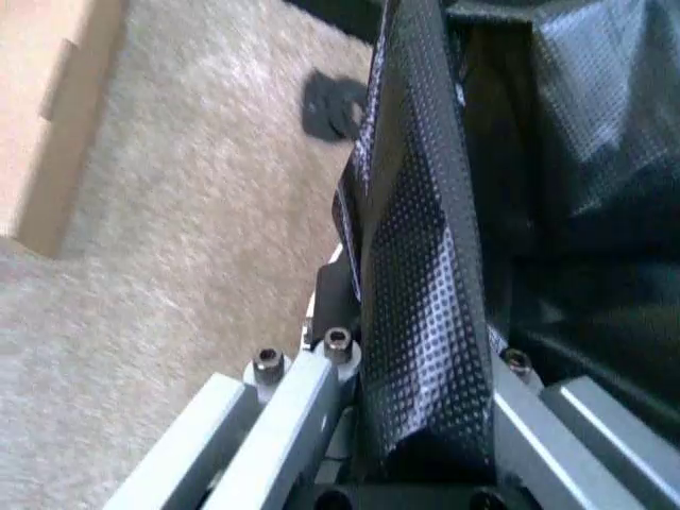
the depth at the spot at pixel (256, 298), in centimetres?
The estimated depth of the spot at pixel (256, 298) from the camera is 32.4 centimetres.

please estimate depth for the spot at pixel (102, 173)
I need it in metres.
Seen from the camera, the spot at pixel (102, 173) lies at a depth of 0.298 metres.

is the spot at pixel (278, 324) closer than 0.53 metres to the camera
Yes

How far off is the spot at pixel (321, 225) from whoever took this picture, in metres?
Relative to the camera, the spot at pixel (321, 225) sits at a depth of 0.360 metres.

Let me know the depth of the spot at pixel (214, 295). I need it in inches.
From the viewpoint of this photo, the spot at pixel (214, 295) is 12.3 inches away.

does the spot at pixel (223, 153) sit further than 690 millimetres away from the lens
No

